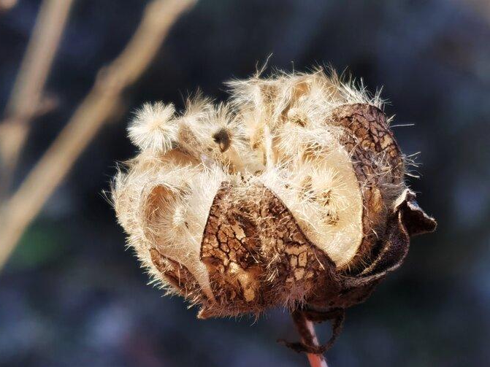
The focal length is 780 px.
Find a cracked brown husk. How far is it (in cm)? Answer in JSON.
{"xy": [270, 200], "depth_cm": 5.9}
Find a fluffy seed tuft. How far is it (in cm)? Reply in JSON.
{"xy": [154, 127], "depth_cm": 7.1}
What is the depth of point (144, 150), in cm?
7.1
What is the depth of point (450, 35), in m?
0.092
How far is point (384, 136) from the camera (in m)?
0.065
